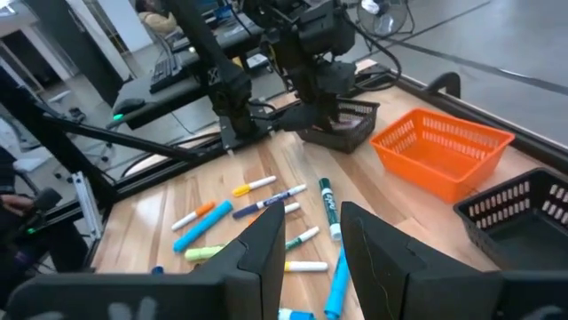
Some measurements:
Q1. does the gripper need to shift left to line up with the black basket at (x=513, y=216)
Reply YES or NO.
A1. NO

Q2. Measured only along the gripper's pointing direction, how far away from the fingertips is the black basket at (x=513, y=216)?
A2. approx. 193 millimetres

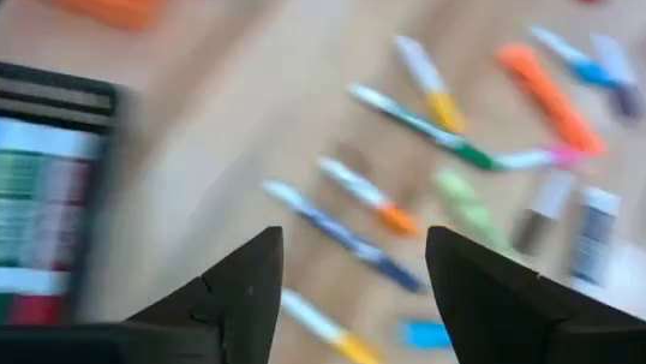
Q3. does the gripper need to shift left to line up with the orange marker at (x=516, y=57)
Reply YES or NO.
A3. NO

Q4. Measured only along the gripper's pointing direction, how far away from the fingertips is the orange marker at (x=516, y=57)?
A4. approx. 261 millimetres

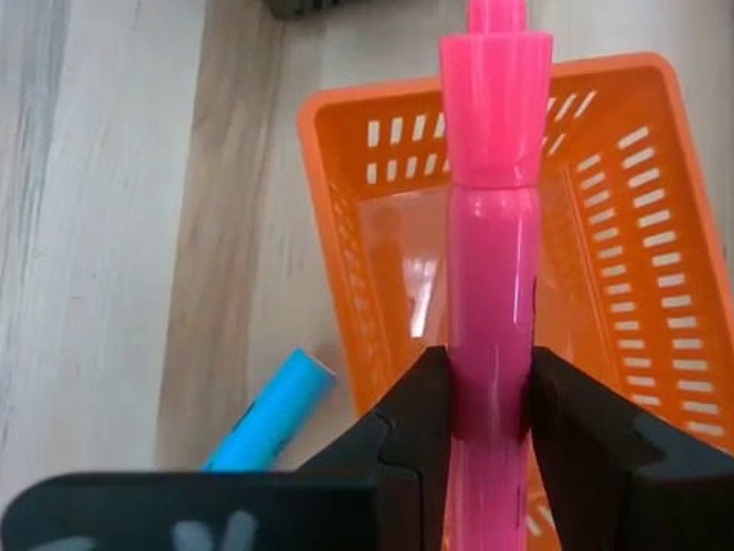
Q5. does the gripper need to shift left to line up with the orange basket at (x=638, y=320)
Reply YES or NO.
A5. NO

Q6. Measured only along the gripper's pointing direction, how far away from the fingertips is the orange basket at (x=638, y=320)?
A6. approx. 63 millimetres

